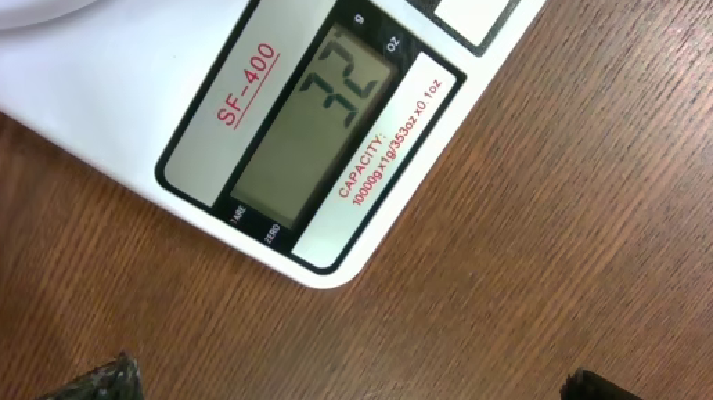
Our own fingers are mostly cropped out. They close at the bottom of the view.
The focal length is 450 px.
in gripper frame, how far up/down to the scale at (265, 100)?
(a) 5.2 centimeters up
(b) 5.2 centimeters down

a

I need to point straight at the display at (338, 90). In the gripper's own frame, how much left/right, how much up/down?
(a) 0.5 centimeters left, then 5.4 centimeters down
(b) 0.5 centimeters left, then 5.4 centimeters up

b

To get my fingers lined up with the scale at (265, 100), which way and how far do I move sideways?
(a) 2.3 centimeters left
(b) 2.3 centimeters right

a

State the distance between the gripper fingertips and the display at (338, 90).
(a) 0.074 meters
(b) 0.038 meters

a

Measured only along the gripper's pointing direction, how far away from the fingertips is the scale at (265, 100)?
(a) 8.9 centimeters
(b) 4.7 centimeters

b

